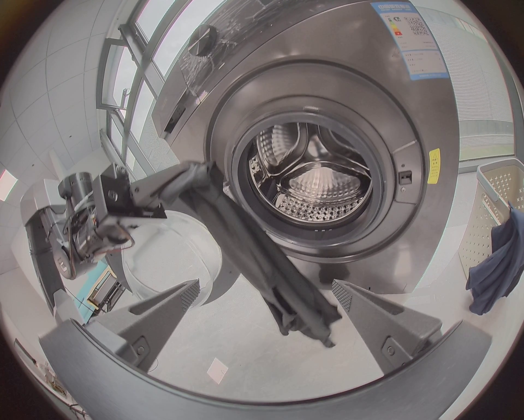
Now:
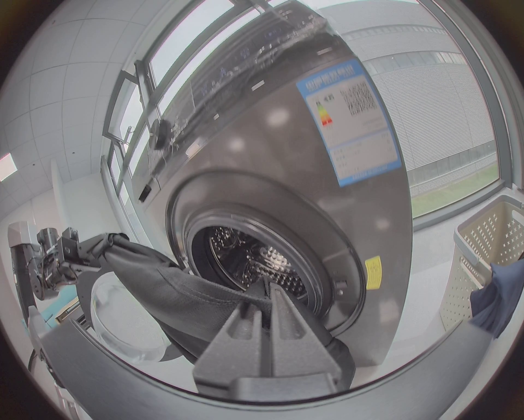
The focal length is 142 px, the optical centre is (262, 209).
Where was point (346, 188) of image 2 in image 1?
[416, 83]
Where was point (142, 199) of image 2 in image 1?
[169, 130]
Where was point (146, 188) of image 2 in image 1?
[177, 112]
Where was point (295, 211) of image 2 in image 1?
[373, 99]
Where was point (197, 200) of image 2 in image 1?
[255, 101]
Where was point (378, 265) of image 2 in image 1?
[438, 158]
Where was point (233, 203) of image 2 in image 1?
[305, 95]
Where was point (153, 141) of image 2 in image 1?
[198, 46]
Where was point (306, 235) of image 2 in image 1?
[381, 124]
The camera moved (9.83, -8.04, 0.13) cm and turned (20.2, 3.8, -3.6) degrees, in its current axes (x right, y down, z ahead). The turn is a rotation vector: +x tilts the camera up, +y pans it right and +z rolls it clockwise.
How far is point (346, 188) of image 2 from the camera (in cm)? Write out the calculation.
Match in image 1: (416, 83)
Lens distortion: too large to triangulate
Depth by eye ≈ 12.7 cm
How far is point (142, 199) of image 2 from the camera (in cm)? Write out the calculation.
Match in image 1: (169, 130)
Lens distortion: too large to triangulate
Depth by eye ≈ 34.0 cm
